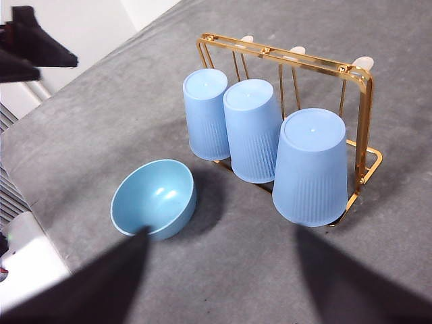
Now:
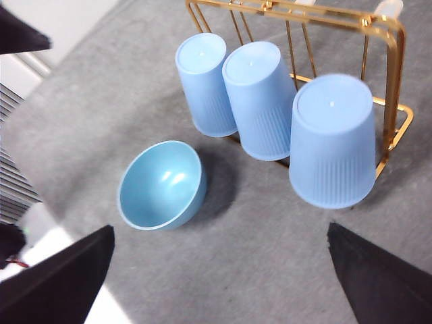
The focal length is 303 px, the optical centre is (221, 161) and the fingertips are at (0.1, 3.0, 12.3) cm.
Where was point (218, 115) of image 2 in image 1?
[214, 139]
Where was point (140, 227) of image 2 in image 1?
[128, 233]
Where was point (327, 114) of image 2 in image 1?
[308, 136]
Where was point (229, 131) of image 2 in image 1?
[221, 156]
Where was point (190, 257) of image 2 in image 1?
[173, 270]
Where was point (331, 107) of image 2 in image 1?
[312, 132]
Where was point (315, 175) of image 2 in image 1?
[296, 190]
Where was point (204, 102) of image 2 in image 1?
[203, 126]
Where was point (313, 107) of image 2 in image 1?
[297, 130]
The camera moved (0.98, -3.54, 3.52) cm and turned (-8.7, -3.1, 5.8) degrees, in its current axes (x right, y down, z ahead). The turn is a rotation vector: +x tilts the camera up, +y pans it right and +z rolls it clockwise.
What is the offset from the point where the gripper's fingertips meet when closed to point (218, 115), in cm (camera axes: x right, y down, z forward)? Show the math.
In image 1: (214, 139)
Lens distortion: small
Without the rotation = (214, 139) rotated by (8.7, 3.1, -5.8) degrees = (226, 92)
Parallax in y = 92 - 115 = -23 px
Pixels from centre = 92 - 161 = -69 px
Depth = (focal length * move down - pixels from centre * move ahead) / parallax = (303 * (-3.54) - (-69) * 3.52) / (-23) = (-1072.62 - (-242.88)) / (-23) = -829.74 / (-23) = 36.1 cm
Right of the camera = (x - centre x) * depth / focal length = (218 - 221) * 36.1 / 303 = -0.4 cm
Down from the camera = (y - centre y) * depth / focal length = (115 - 161) * 36.1 / 303 = -5.5 cm
From the fingertips = (right, down, depth) - fingertips = (-0.4, -5.5, 36.1) - (0.1, 3.0, 12.3) = (-0.5, -8.5, 23.8) cm
Between the fingers? no
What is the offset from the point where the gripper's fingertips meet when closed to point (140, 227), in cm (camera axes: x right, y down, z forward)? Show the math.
In image 1: (128, 233)
Lens distortion: small
Without the rotation = (128, 233) rotated by (8.7, 3.1, -5.8) degrees = (153, 193)
Parallax in y = 193 - 227 = -34 px
Pixels from centre = 193 - 161 = 32 px
Depth = (focal length * move down - pixels from centre * move ahead) / parallax = (303 * (-3.54) - 32 * 3.52) / (-34) = (-1072.62 - 112.64) / (-34) = -1185.26 / (-34) = 34.9 cm
Right of the camera = (x - centre x) * depth / focal length = (140 - 221) * 34.9 / 303 = -9.3 cm
Down from the camera = (y - centre y) * depth / focal length = (227 - 161) * 34.9 / 303 = 7.6 cm
From the fingertips = (right, down, depth) - fingertips = (-9.3, 7.6, 34.9) - (0.1, 3.0, 12.3) = (-9.4, 4.6, 22.6) cm
Between the fingers? no
